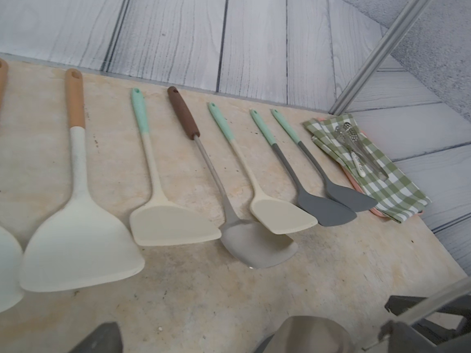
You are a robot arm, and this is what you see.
- which one closer to gripper, the wooden handle near 182,112 or the thin metal utensil near 255,246?
- the thin metal utensil
